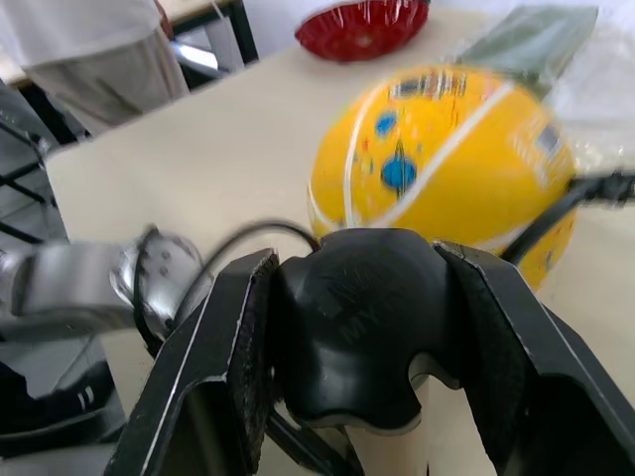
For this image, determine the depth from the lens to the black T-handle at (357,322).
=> 7.0 centimetres
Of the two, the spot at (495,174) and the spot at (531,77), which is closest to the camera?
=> The spot at (495,174)
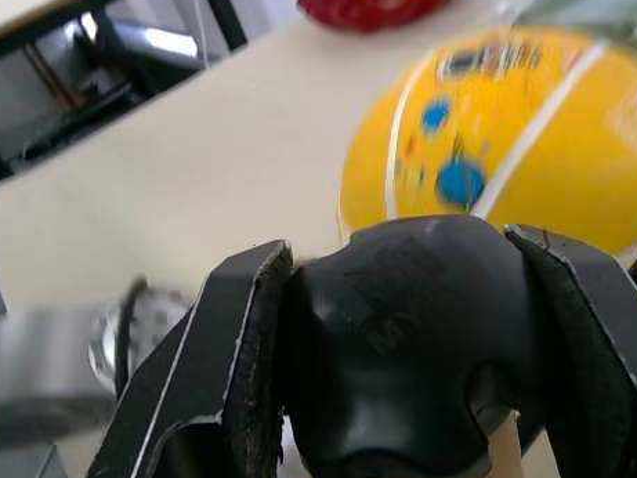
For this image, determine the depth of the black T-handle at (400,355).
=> 7.1 centimetres
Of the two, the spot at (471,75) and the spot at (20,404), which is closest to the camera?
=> The spot at (471,75)
